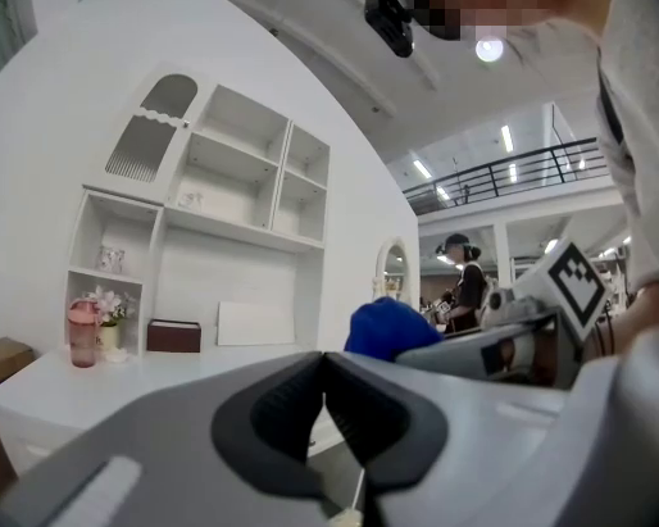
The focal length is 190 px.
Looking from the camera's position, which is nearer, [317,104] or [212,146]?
[212,146]

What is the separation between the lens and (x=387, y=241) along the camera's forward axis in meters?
1.756

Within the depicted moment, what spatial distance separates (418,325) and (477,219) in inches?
172.64

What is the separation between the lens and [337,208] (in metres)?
1.363

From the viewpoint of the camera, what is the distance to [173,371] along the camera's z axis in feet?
1.400

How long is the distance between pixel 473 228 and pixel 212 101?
4441 mm

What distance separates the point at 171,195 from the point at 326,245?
711 millimetres

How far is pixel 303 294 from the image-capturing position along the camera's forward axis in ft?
3.331

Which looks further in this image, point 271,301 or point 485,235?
point 485,235

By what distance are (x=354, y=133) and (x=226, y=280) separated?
1.752 meters

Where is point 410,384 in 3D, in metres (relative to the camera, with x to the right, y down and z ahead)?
(0.033, 0.048, 0.067)

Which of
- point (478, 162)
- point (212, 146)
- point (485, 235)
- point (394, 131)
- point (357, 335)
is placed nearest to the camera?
point (357, 335)

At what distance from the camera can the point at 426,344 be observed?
136 millimetres

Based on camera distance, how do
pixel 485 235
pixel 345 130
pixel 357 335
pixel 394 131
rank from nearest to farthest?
pixel 357 335 → pixel 345 130 → pixel 485 235 → pixel 394 131

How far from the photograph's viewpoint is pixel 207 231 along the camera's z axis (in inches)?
29.97

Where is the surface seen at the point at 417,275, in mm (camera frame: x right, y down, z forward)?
(1040, 140, 2170)

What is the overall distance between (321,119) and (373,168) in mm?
723

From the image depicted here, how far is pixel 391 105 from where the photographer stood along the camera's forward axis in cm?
414.5

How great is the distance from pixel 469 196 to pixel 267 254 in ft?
15.827

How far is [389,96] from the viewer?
3.915m

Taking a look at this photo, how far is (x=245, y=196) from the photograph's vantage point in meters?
0.926

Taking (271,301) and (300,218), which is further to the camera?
(300,218)

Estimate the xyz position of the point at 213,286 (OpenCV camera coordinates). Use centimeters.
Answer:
(-53.6, 11.1, 79.6)
